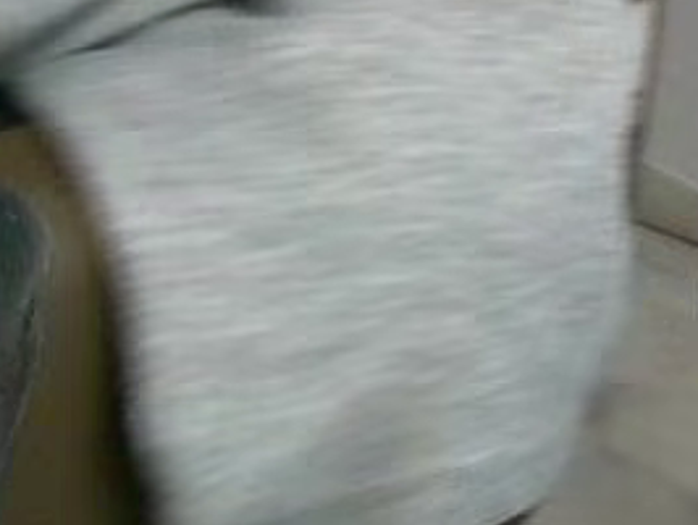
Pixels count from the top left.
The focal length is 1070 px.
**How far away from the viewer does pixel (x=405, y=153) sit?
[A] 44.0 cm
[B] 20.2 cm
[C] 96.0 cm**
B

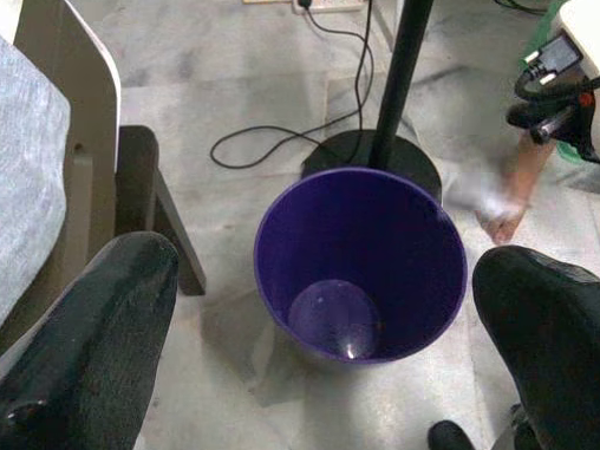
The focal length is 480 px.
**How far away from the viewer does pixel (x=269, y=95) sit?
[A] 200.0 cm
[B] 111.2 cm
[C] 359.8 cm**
B

